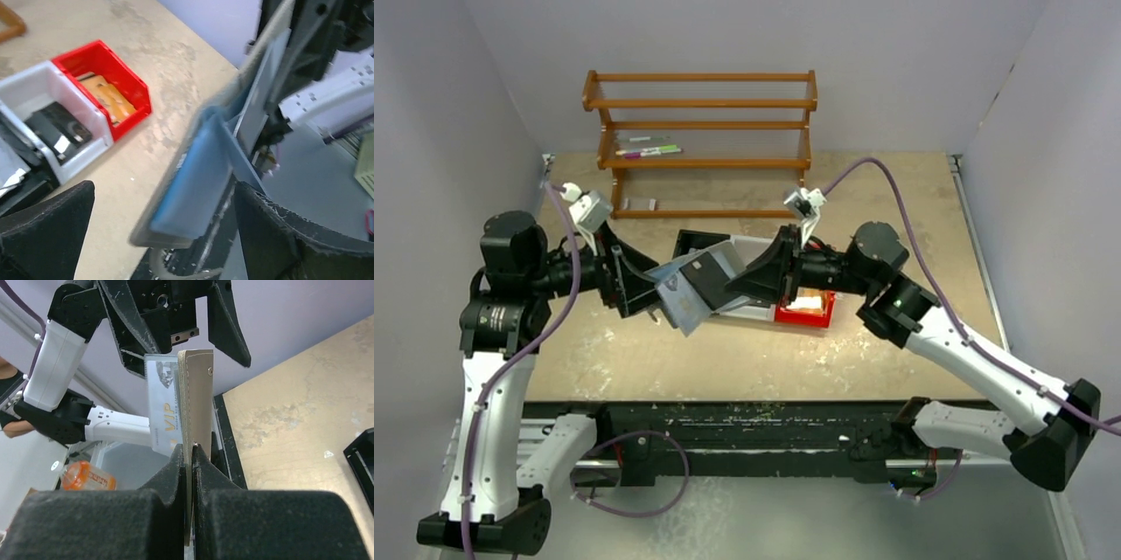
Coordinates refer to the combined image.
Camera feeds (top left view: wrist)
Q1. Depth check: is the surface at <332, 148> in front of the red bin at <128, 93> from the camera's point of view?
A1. no

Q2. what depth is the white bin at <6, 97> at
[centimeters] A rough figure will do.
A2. ~42 cm

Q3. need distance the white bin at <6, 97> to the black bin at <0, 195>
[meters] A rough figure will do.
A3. ~0.16 m

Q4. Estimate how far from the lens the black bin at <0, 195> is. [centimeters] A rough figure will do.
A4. ~38 cm

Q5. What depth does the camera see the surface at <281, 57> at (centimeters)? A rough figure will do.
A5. ~18 cm

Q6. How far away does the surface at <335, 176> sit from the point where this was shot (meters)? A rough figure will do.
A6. ~0.83 m

